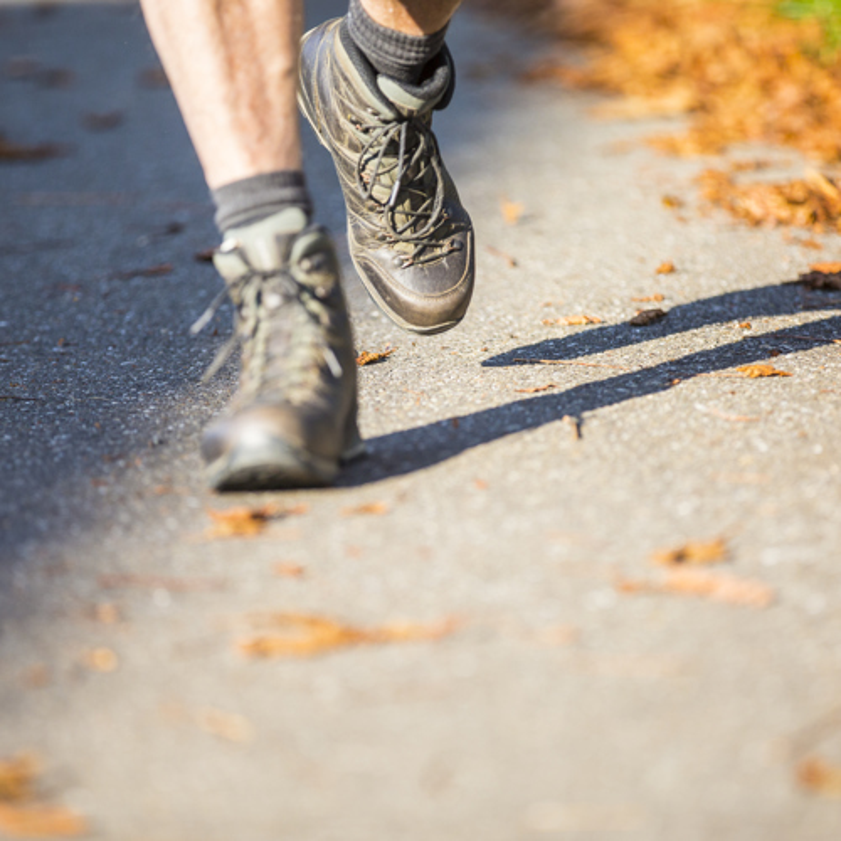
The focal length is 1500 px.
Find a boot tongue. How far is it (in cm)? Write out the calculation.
Pixel: (416, 91)
Opposite edges: (386, 98), (449, 84)
Span in pixels = sqrt((449 - 386)**2 + (98 - 84)**2) = 65 px
True span ~ 5.8 cm
Distance from the camera = focal length * true span / span in pixels = 1500 * 5.8 / 65 = 133.8 cm
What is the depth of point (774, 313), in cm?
149.9
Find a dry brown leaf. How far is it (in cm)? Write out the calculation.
Pixel: (333, 636)
Opposite edges: (238, 645), (454, 628)
Span in pixels = sqrt((454 - 238)**2 + (645 - 628)**2) = 217 px
True span ~ 14.7 cm
Distance from the camera = focal length * true span / span in pixels = 1500 * 14.7 / 217 = 101.6 cm
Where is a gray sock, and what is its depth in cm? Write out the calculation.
Pixel: (259, 197)
Opposite edges: (216, 211), (305, 185)
Span in pixels = sqrt((305 - 216)**2 + (211 - 185)**2) = 93 px
True span ~ 7.2 cm
Distance from the camera = focal length * true span / span in pixels = 1500 * 7.2 / 93 = 116.1 cm
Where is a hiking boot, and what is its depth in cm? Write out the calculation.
Pixel: (392, 179)
Opposite edges: (335, 21), (443, 330)
Span in pixels = sqrt((443 - 335)**2 + (330 - 21)**2) = 327 px
True span ~ 29.9 cm
Distance from the camera = focal length * true span / span in pixels = 1500 * 29.9 / 327 = 137.2 cm
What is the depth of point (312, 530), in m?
1.120
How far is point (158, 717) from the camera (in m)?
0.966
